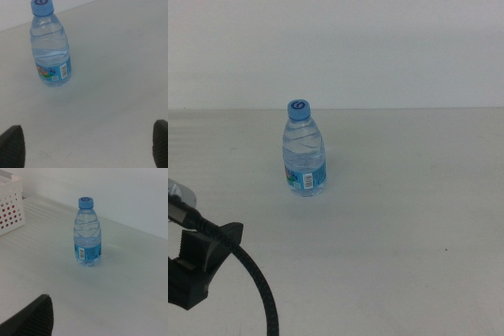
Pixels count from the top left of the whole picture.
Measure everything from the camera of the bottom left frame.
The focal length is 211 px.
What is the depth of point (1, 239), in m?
0.61
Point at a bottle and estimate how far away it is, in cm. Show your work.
Pixel: (87, 234)
Edge pixels: (73, 231), (100, 231)
Size in pixels = 100 - 73 = 27 px
True size ≈ 6.2 cm
Distance = focal length × true size / size in pixels = 211 × 6.2 / 27 = 48.5 cm
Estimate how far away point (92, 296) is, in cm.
45.4
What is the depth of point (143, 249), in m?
0.59
